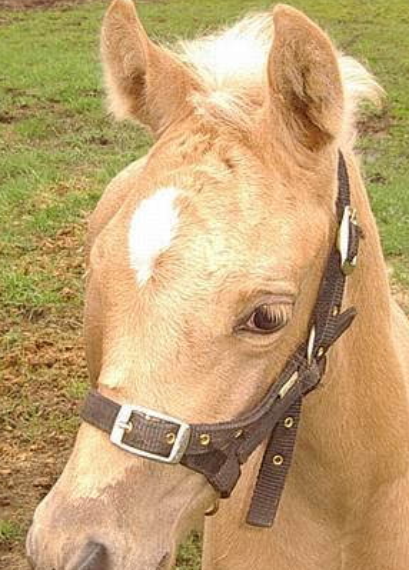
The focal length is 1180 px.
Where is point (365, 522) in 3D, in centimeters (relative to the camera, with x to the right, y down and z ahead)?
(29, 42, 209)

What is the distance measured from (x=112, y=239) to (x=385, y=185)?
4587mm

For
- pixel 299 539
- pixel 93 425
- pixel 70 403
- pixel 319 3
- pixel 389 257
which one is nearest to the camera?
pixel 93 425

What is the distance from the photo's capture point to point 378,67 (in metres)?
8.32

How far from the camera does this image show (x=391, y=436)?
6.67ft

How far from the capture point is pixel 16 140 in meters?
6.80

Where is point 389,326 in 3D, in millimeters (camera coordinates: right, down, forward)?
(321, 72, 2041)

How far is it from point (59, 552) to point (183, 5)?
9461mm

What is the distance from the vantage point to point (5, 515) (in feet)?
11.7

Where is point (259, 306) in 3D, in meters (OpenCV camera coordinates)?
(0.07, 0.03, 1.51)

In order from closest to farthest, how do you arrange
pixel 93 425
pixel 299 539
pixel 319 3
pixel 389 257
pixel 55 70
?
pixel 93 425, pixel 299 539, pixel 389 257, pixel 55 70, pixel 319 3

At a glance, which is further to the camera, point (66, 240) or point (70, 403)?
point (66, 240)

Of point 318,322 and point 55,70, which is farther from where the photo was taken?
point 55,70

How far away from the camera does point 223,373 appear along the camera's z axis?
5.03 feet

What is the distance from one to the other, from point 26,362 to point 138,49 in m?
2.74

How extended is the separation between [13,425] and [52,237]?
1.54 meters

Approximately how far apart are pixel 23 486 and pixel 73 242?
182 centimetres

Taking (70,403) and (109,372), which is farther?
(70,403)

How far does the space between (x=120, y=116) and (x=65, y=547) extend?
0.71m

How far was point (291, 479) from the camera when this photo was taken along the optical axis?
2.05 m

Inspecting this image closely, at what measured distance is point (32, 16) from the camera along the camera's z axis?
409 inches

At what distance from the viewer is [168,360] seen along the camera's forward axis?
1.49 metres

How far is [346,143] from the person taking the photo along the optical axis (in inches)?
72.9
